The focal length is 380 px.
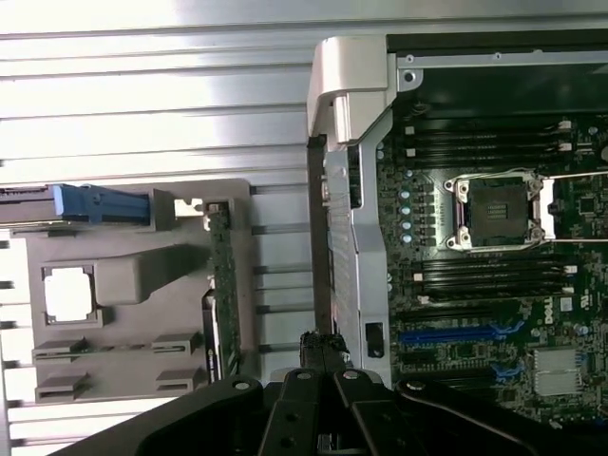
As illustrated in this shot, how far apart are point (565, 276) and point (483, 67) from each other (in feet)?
0.825

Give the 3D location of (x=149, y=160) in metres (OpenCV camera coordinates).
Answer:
(-0.152, -0.072, 0.368)

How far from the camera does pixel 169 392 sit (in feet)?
1.149

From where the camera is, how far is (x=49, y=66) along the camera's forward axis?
1.194 ft

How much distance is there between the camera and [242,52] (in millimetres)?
367

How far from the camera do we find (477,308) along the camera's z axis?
360 mm

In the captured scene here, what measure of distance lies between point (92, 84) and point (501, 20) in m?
0.410

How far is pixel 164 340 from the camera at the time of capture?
13.76 inches

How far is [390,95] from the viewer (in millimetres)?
207

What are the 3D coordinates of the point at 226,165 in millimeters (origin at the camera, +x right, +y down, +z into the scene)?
(-76, -66, 370)

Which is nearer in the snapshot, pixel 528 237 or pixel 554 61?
pixel 554 61

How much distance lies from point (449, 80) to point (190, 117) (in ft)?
0.805

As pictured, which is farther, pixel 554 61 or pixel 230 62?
pixel 230 62

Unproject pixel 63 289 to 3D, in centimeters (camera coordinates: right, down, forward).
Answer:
(-22.5, 5.3, 34.7)

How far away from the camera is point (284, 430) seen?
0.255ft

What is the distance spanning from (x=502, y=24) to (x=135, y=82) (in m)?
0.368

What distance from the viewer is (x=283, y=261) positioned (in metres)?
0.374

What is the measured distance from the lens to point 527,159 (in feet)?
1.168

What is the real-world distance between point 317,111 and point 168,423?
206 mm

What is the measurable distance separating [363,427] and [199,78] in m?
0.365

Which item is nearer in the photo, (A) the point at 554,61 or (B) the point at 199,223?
(A) the point at 554,61
